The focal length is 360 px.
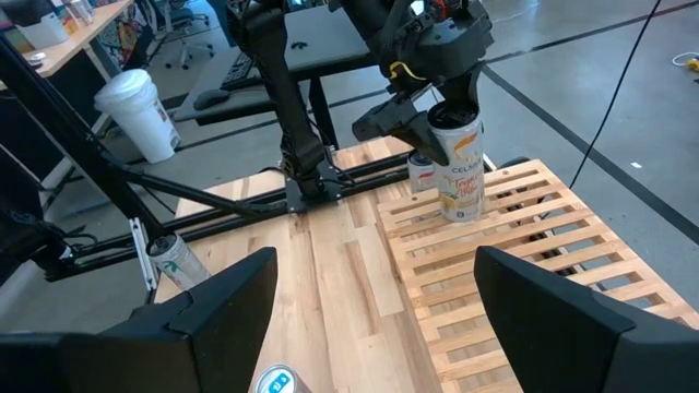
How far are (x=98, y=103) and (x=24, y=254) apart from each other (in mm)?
2231

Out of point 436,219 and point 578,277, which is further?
point 436,219

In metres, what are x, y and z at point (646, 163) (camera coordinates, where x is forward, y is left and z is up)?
(1.781, -1.541, 0.187)

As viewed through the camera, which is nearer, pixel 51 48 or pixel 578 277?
pixel 578 277

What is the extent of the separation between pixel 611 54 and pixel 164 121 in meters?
3.461

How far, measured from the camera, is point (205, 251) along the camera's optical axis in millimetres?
772

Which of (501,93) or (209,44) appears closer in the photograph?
(501,93)

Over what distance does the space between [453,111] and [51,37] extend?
108.14 inches

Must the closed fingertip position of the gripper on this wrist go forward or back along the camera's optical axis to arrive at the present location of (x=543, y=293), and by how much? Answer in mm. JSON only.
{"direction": "back", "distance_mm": 35}

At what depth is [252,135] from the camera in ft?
9.123

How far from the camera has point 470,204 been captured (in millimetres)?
440

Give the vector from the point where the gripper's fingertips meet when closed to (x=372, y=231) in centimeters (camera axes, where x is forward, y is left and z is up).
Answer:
(60.3, -4.4, -4.7)

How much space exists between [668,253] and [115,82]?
337.2 centimetres

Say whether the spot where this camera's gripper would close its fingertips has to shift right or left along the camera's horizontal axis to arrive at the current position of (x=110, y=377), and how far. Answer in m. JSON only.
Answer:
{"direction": "left", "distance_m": 0.039}

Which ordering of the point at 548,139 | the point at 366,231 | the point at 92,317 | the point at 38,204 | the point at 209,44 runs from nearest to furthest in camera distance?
the point at 366,231 < the point at 92,317 < the point at 548,139 < the point at 38,204 < the point at 209,44

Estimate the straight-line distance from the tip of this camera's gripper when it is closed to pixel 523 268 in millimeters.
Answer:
40

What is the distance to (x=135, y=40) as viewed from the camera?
422.1cm

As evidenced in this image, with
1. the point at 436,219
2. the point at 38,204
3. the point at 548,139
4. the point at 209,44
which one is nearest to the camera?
the point at 436,219

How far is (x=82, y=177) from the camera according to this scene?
2.911 meters

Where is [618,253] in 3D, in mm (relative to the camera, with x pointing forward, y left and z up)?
(390, -306, -61)

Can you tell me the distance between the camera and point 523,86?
2.533 m

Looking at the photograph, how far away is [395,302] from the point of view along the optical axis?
1.929 ft

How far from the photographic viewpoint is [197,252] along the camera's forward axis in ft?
2.541

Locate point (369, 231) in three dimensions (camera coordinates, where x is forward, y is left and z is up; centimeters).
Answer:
(71.4, -4.8, -6.6)

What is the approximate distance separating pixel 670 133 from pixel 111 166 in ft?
8.387

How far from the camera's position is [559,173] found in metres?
1.853

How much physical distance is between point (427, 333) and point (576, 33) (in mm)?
3559
